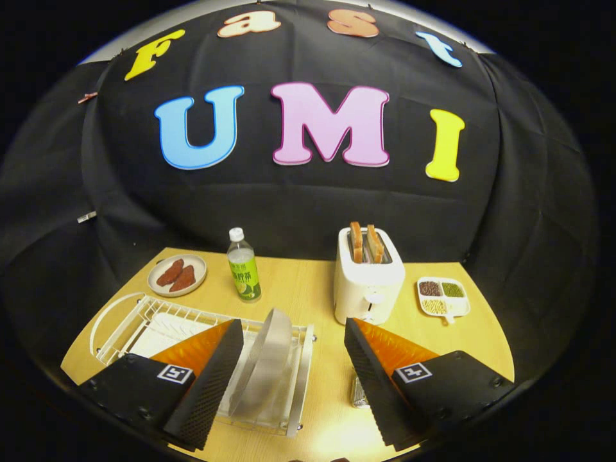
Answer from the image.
Q: What's the z-distance of the white toaster at pixel [366, 280] from the camera, in meters?
A: 0.337 m
Q: Determine whether the table at pixel [305, 283] or the green-labelled bottle at pixel [242, 266] is closer to the camera.
A: the green-labelled bottle
Q: distance from camera to the point at [325, 99], in meters?
A: 0.470 m
